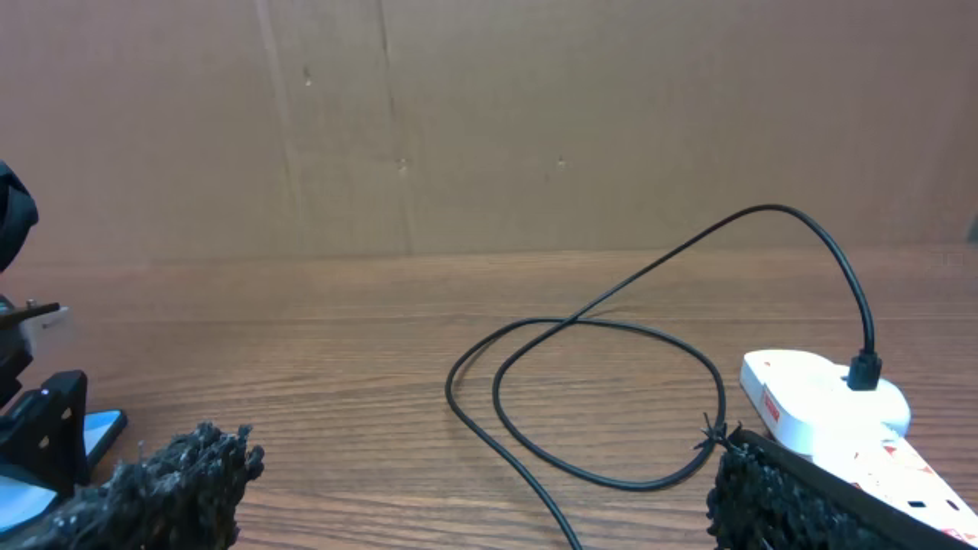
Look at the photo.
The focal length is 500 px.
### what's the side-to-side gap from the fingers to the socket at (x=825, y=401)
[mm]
right 206 mm

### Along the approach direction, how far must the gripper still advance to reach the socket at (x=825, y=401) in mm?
approximately 168 mm

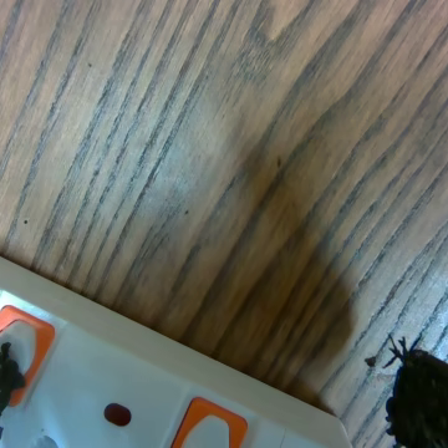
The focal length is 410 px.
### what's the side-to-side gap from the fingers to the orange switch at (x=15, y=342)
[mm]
left 48 mm

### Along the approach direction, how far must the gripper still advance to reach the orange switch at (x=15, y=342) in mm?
approximately 7 mm

